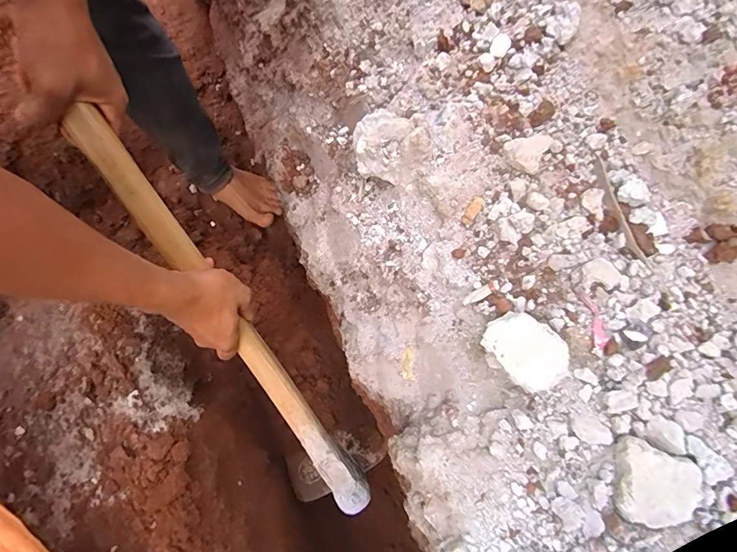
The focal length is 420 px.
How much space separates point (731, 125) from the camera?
0.34 meters

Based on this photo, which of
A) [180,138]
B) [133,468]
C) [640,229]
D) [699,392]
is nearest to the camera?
[699,392]

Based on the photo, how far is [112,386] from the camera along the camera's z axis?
1.777ft

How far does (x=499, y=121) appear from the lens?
1.316 feet

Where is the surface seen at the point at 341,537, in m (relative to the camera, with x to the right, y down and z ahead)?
(-0.048, 0.465, 0.755)

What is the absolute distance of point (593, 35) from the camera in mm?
397

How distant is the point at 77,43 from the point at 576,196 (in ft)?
1.42

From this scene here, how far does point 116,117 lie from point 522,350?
0.42 metres

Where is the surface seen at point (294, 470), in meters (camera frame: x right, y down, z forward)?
(-0.123, 0.325, 0.709)

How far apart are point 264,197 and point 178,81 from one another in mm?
265

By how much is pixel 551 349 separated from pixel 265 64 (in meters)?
0.56

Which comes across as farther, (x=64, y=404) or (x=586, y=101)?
(x=64, y=404)

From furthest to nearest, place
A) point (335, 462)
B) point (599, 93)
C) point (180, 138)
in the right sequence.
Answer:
point (180, 138), point (335, 462), point (599, 93)

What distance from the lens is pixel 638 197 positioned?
35.0 cm

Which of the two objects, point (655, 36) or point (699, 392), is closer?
point (699, 392)

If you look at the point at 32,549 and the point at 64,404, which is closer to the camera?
the point at 32,549

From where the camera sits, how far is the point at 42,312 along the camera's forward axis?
580 millimetres

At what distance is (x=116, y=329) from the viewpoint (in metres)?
0.56

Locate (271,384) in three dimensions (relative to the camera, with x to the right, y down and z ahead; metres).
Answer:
(-0.124, 0.138, 0.540)

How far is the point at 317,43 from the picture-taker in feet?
1.70

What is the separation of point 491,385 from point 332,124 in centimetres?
35.4

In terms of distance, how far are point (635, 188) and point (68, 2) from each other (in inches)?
18.71

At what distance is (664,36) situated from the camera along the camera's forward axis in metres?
0.37
